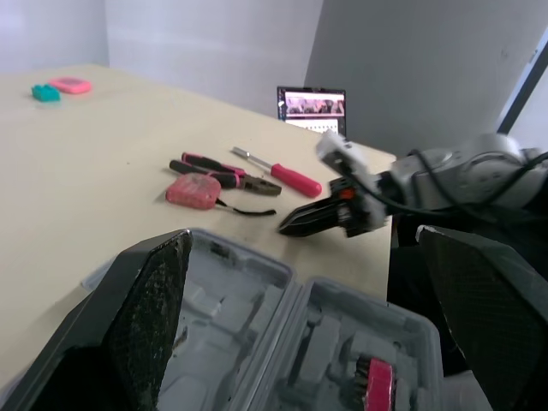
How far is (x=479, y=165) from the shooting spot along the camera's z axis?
300 millimetres

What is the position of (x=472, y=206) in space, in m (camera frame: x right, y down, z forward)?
(0.180, 0.001, 0.316)

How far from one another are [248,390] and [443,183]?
0.246 meters

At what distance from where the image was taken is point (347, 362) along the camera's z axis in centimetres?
24.2

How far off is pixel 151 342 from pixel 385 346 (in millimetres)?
231

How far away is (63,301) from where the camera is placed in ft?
0.803

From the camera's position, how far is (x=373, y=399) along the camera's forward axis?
218 mm

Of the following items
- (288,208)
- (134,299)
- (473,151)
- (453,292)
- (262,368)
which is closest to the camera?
(134,299)

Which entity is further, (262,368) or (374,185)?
(374,185)

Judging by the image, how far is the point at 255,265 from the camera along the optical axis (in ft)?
1.000

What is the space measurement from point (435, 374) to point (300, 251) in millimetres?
163

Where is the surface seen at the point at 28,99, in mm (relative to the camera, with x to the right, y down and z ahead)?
(-417, -175, 548)

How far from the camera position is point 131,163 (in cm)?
43.7

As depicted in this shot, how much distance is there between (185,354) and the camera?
0.730 feet

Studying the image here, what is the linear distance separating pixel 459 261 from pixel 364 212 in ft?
0.850

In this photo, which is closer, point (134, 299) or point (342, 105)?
point (134, 299)

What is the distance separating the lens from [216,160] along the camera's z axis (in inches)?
19.50

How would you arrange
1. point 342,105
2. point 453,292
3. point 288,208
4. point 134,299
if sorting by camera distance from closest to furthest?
point 134,299 → point 453,292 → point 288,208 → point 342,105

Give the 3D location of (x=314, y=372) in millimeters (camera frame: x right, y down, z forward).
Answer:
(24, 114, 230)

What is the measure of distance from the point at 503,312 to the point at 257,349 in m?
0.192

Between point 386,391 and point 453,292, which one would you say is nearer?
point 453,292

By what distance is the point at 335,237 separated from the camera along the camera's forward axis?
1.278ft

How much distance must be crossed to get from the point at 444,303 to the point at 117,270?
0.081 meters
